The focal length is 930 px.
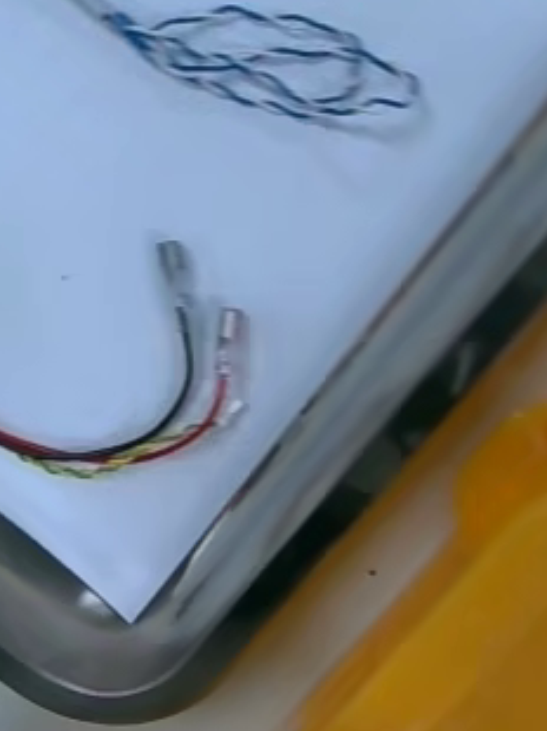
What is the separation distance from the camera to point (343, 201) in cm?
22.4

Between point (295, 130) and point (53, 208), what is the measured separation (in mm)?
64

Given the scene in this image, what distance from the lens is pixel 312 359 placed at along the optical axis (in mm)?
236

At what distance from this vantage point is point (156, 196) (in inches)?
9.00

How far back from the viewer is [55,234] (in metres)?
0.234

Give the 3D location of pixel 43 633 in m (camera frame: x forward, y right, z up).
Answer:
(0.245, -0.061, -0.071)

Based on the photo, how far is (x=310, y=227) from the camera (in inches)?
8.94

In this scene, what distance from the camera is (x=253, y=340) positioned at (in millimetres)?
236

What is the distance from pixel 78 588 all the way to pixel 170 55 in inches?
5.72

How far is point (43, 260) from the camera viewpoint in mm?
236

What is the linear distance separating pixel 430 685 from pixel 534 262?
0.087 metres

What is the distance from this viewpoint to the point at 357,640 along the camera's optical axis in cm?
25.9

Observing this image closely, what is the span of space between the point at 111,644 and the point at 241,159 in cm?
13.3

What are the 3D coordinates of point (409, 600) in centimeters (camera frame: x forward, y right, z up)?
(23.1, 3.2, -5.7)

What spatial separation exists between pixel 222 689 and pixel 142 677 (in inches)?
1.52

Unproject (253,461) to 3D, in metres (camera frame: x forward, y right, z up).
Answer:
(0.244, -0.006, -0.025)

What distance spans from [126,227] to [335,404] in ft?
0.225

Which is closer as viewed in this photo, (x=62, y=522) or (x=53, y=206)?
(x=53, y=206)

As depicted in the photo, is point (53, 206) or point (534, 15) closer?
point (534, 15)

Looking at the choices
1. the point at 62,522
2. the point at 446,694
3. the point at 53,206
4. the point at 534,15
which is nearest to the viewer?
the point at 446,694

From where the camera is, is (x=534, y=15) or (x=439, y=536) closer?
(x=534, y=15)

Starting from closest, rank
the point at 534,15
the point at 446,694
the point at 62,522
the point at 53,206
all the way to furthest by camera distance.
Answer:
the point at 446,694
the point at 534,15
the point at 53,206
the point at 62,522

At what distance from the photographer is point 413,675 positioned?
0.186 m
